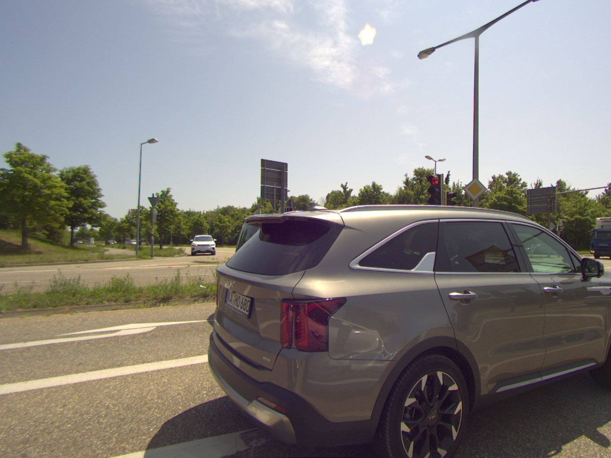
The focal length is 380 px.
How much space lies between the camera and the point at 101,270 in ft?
44.0

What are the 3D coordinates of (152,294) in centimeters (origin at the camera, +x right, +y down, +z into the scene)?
(-310, 127, 780)

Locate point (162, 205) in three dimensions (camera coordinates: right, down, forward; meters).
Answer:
(-14.62, -2.28, 39.43)

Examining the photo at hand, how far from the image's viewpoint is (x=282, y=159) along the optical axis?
2814 centimetres

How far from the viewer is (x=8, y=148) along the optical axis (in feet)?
85.0

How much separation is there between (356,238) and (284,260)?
0.47 metres

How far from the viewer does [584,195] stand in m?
58.1

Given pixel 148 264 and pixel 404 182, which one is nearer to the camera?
pixel 148 264

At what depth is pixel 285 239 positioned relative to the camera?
2.25m

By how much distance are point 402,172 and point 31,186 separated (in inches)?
2070

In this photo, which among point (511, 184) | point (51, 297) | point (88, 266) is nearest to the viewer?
point (51, 297)

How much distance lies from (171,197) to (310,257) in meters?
41.8

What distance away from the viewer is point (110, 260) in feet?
60.5

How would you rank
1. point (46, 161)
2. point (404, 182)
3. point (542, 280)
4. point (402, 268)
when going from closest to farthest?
point (402, 268), point (542, 280), point (46, 161), point (404, 182)

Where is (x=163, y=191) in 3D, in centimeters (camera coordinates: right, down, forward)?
(-1502, -379, 4069)

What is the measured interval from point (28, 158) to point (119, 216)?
35.6 meters

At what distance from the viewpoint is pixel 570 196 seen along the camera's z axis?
57.5 meters

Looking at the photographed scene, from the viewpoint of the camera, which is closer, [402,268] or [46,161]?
[402,268]

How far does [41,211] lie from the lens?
91.4 ft

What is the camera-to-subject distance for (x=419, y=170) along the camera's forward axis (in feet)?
212

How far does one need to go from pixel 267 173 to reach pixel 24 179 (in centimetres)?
1595

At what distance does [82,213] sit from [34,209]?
8.76 metres

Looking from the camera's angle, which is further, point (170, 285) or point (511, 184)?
point (511, 184)
